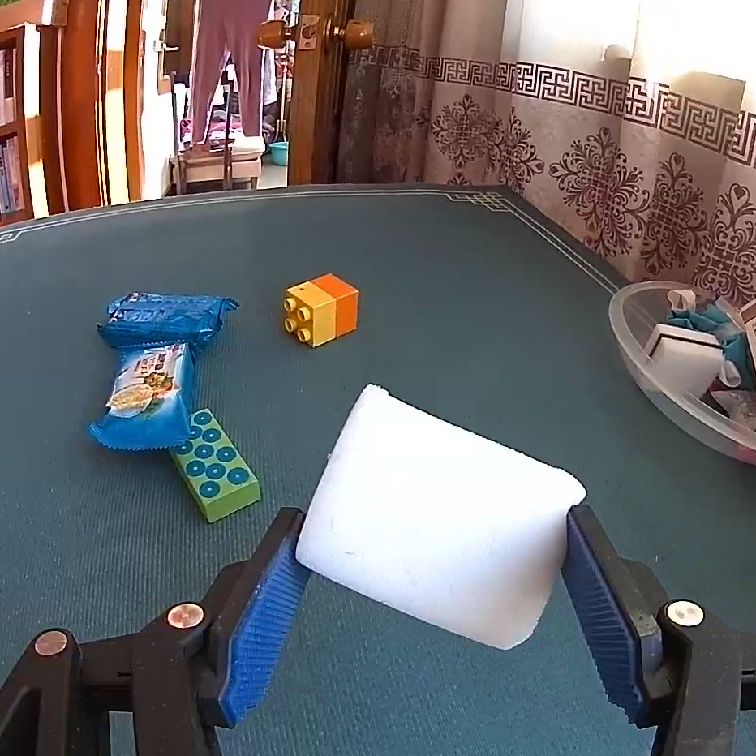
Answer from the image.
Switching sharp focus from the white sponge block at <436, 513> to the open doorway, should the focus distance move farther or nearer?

Farther

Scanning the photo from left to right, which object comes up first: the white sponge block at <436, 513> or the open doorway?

The open doorway

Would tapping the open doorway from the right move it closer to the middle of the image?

No

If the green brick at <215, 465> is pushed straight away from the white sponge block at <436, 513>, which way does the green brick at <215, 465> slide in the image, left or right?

Left

